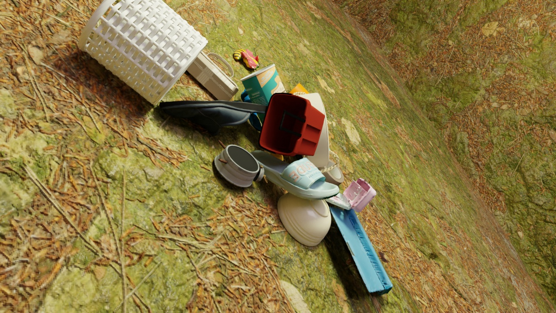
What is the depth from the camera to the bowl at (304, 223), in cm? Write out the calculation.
Edges: (279, 216), (331, 216)
Real size across the view ≈ 13.0 cm
Size in pixels = 331 - 279 = 52 px
Focal length ≈ 400 px
Depth = focal length × real size / size in pixels = 400 × 13.0 / 52 = 100.0 cm
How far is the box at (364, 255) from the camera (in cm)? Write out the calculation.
Edges: (340, 208), (383, 294)
Real size across the view ≈ 24.7 cm
Size in pixels = √((383 - 340)² + (294 - 208)²) = 96 px
Depth = focal length × real size / size in pixels = 400 × 24.7 / 96 = 102.9 cm
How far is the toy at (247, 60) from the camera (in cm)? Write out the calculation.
Edges: (234, 51), (258, 66)
Real size across the view ≈ 9.6 cm
Size in pixels = √((258 - 234)² + (66 - 51)²) = 28 px
Depth = focal length × real size / size in pixels = 400 × 9.6 / 28 = 137.1 cm
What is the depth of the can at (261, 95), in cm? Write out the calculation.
Edges: (242, 78), (263, 121)
Real size across the view ≈ 12.9 cm
Size in pixels = √((263 - 242)² + (121 - 78)²) = 48 px
Depth = focal length × real size / size in pixels = 400 × 12.9 / 48 = 107.5 cm
